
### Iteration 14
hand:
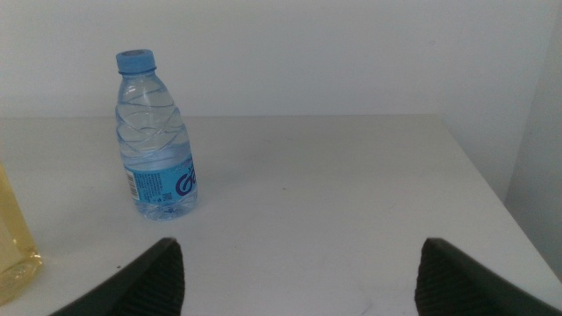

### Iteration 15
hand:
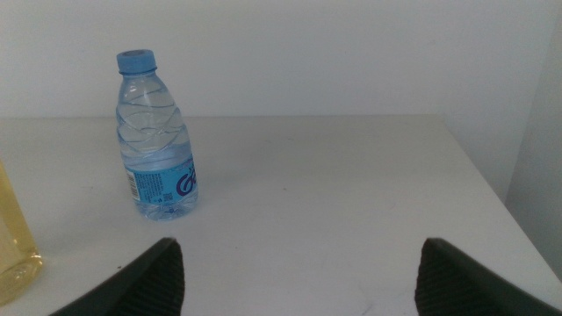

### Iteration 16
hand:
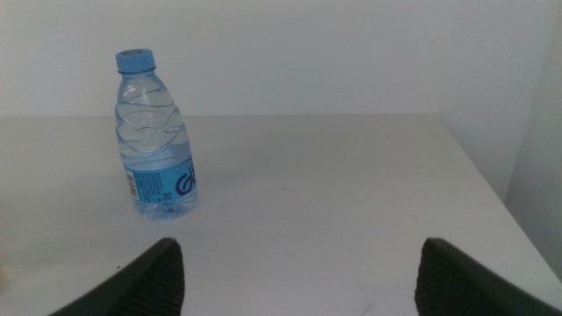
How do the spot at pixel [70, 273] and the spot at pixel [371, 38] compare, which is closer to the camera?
The spot at pixel [70, 273]

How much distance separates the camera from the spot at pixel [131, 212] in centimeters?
42.0 centimetres

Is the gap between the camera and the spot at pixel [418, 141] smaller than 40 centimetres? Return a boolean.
False

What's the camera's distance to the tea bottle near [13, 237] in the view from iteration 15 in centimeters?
31.7 centimetres

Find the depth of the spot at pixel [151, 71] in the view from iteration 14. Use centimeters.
35.2 centimetres

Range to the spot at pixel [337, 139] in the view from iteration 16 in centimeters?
56.7 centimetres

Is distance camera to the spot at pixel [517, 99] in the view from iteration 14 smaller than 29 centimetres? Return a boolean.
False

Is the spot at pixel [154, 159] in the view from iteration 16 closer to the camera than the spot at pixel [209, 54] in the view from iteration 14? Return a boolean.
True

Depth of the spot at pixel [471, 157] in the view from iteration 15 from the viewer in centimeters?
67.1 centimetres

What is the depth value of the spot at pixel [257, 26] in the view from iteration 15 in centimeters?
58.8 centimetres

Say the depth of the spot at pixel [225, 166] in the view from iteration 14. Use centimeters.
50.5 centimetres

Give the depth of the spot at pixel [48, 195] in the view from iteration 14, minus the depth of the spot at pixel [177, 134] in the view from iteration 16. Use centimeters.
7.5 centimetres

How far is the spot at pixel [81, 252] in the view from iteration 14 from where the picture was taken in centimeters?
36.8 centimetres

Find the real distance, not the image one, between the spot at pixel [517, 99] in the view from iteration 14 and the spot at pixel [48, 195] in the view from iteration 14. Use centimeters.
66.6 centimetres

